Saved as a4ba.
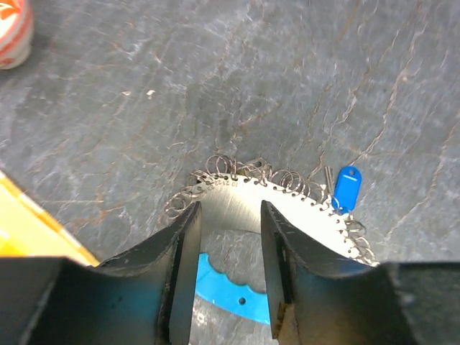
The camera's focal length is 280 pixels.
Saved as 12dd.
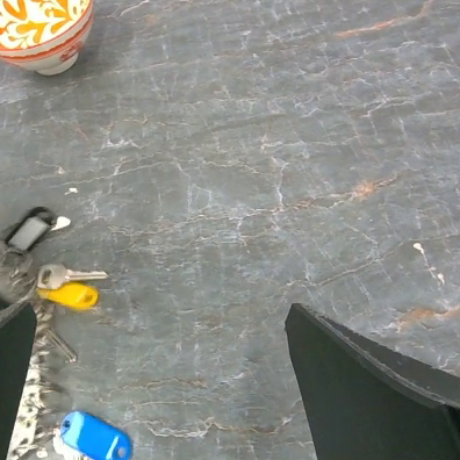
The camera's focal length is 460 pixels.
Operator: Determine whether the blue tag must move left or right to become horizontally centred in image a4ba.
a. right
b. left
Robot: b. left
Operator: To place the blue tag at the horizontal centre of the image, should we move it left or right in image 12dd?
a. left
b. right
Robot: b. right
